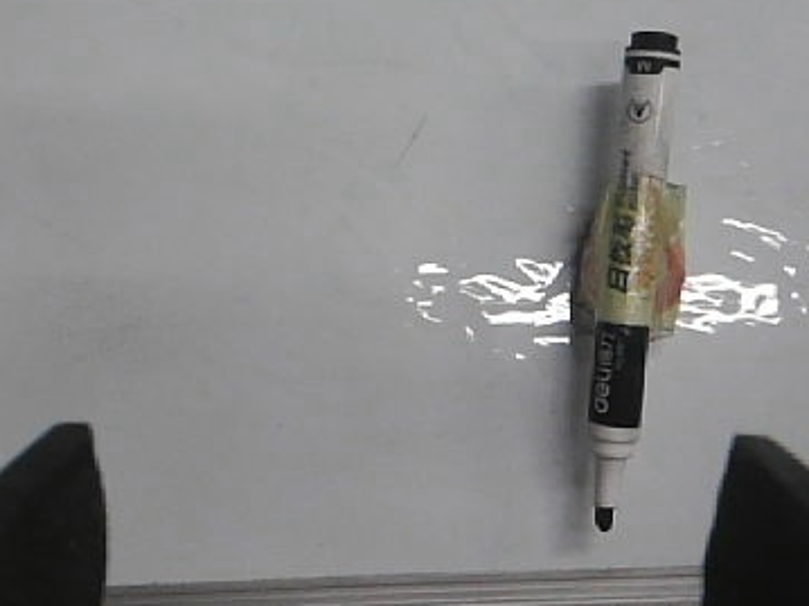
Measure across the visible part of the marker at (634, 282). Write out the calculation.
Real span ~ 11.4 cm
Edges: (632, 454), (639, 33)
Span in pixels = sqrt((639 - 632)**2 + (454 - 33)**2) = 421 px
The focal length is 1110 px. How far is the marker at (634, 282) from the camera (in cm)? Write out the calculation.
Depth = focal length * real span / span in pixels = 1110 * 11.4 / 421 = 30.1 cm
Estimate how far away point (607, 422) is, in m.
0.300
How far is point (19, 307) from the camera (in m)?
0.313
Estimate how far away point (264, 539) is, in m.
0.316
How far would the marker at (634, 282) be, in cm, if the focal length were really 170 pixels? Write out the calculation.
Depth = focal length * real span / span in pixels = 170 * 11.4 / 421 = 4.6 cm
